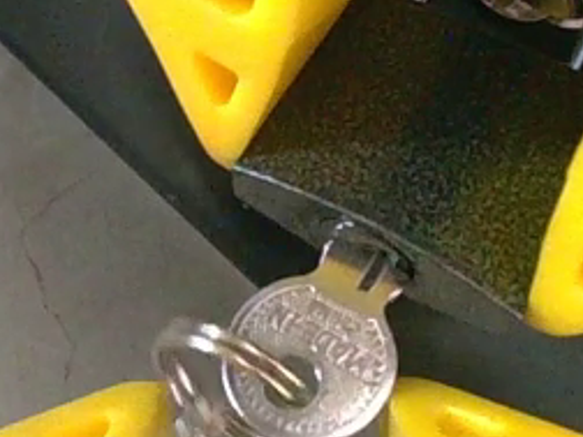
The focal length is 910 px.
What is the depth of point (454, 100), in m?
0.094
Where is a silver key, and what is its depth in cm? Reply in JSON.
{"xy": [322, 320], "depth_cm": 9.2}
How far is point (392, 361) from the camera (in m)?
0.090
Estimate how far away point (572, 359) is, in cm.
11.9
